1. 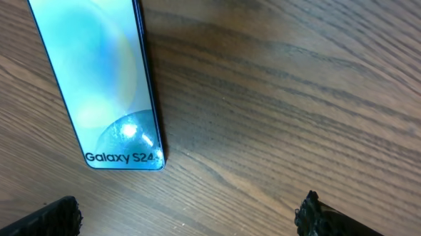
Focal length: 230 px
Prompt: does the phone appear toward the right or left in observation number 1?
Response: left

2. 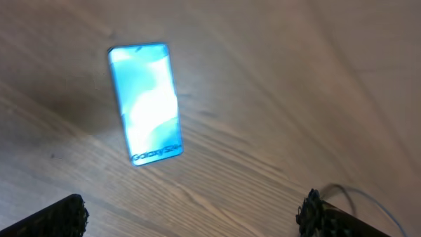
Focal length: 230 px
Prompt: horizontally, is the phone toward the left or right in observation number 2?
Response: left

